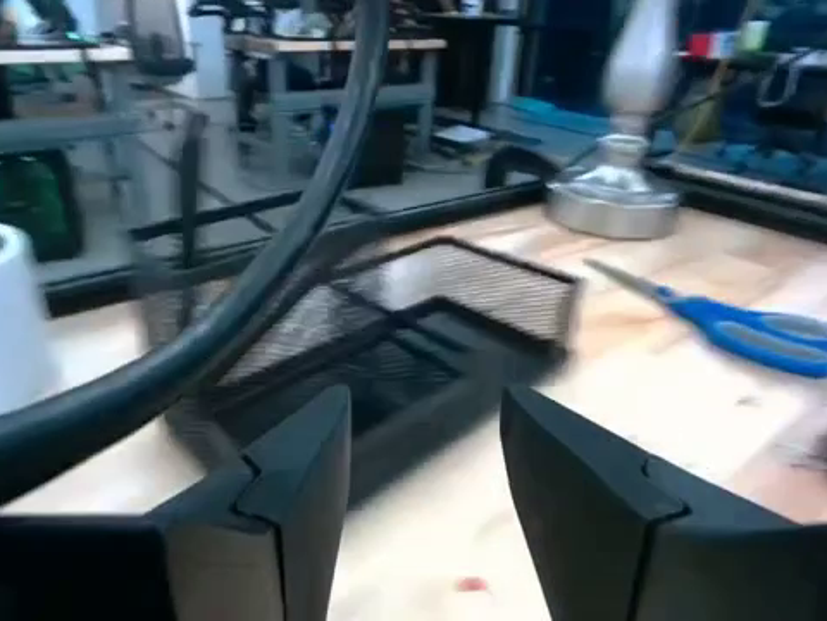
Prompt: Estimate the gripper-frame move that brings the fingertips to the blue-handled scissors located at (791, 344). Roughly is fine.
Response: Right 0.26 m, down 0.09 m and forward 0.24 m

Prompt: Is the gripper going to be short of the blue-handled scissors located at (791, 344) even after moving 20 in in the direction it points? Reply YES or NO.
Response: NO

